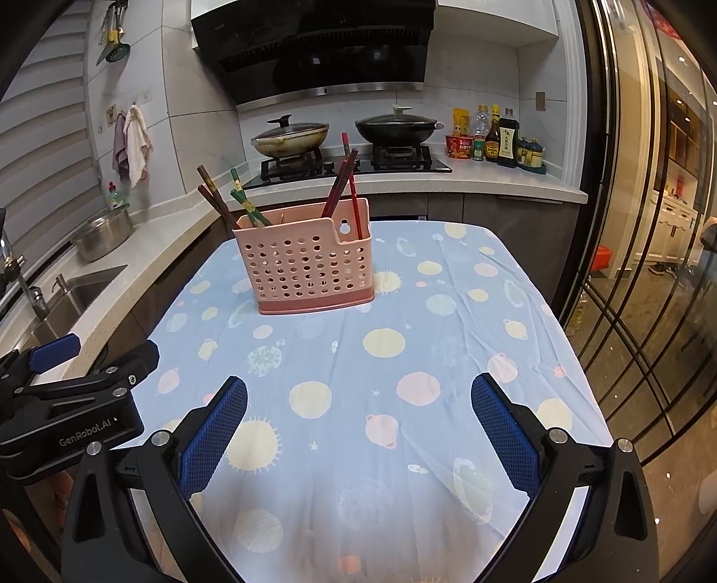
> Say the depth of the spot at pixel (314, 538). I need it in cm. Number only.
17.3
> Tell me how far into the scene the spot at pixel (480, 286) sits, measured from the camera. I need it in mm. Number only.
434
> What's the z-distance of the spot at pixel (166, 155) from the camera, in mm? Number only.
682
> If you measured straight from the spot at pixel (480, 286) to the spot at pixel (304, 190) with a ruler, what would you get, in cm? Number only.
59.9
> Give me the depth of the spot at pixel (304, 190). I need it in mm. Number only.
788
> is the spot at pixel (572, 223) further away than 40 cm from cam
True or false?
True.
